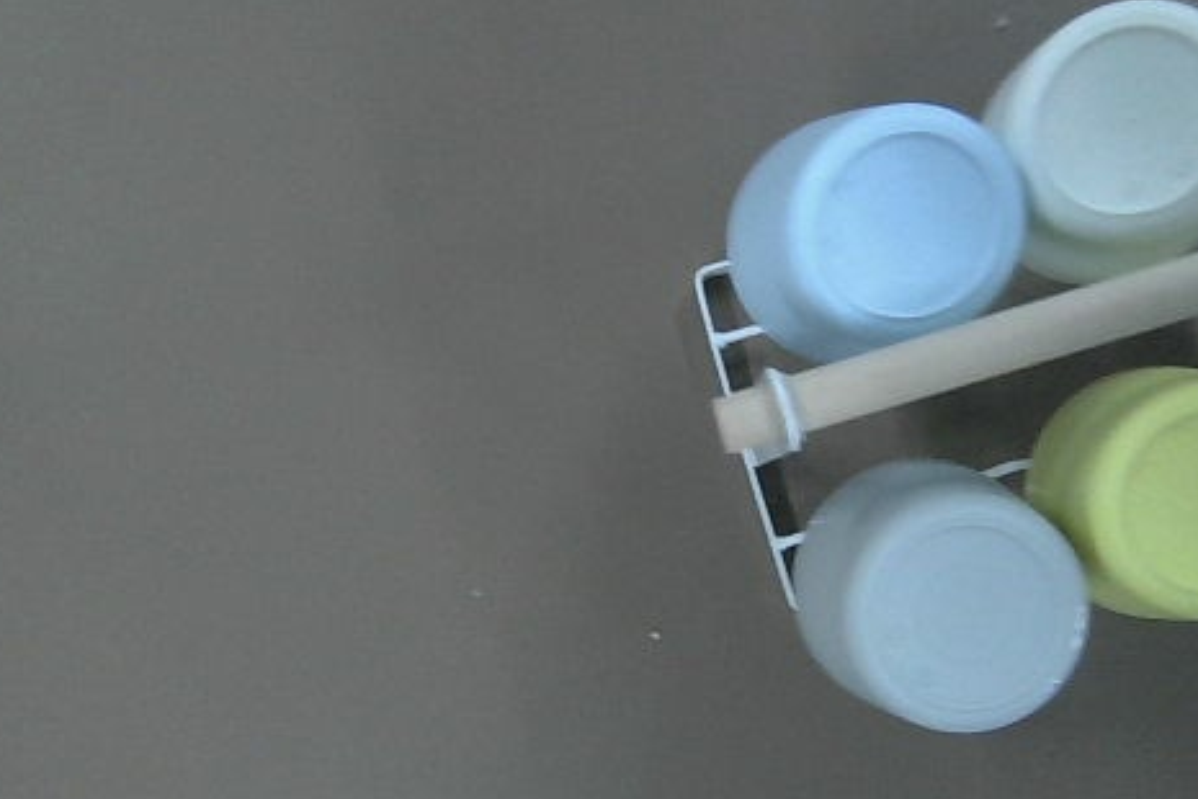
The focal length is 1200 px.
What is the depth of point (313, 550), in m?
0.446
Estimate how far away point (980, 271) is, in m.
0.281
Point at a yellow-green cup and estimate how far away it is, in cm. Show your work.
Location: (1191, 483)
Edges: (1175, 617), (1197, 373)
Size in the image = sqrt((1197 - 1175)^2 + (617 - 373)^2) = 245 px
True size: about 5.8 cm
Distance from the camera = focal length * true size / size in the image = 1200 * 5.8 / 245 = 28.4 cm
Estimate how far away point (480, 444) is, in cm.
44.5
